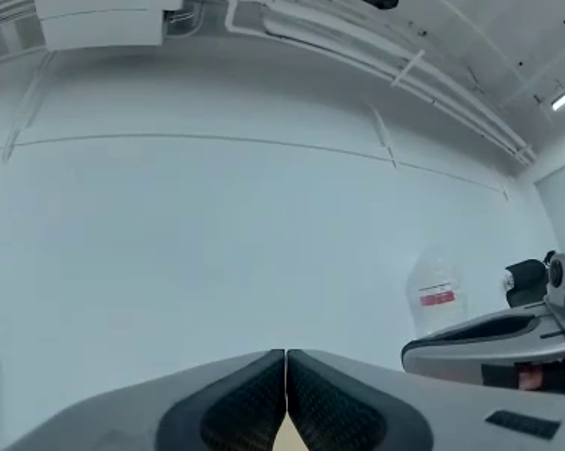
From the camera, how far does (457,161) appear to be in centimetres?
217.1

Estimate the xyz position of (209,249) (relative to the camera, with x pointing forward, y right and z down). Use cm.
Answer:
(92.7, -31.1, 10.0)

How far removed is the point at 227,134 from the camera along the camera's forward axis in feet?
4.001

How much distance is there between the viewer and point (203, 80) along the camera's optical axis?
4.480ft

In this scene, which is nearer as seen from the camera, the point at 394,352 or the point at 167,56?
the point at 394,352

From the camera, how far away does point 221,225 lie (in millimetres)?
989

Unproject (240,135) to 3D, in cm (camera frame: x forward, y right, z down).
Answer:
(124.8, -23.9, -51.9)

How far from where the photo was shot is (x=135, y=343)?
68.4 centimetres

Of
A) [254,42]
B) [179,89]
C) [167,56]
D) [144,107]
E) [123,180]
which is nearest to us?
[123,180]

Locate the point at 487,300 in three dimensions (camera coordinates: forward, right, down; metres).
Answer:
(1.439, 1.711, 0.597)

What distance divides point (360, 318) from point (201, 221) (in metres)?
0.878

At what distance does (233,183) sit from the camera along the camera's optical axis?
1.099 meters

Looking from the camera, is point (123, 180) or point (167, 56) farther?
point (167, 56)

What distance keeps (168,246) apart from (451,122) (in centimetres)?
377.8

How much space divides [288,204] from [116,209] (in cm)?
81.1

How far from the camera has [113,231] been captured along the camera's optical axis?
32.19 inches

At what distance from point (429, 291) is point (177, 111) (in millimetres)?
1731

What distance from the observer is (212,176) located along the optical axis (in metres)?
1.079

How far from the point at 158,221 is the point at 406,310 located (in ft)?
4.427

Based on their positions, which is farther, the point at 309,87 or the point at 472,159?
the point at 472,159

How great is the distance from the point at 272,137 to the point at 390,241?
37.37 inches

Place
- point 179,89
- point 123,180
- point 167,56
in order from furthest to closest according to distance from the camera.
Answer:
point 167,56 → point 179,89 → point 123,180

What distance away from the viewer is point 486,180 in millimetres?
2354
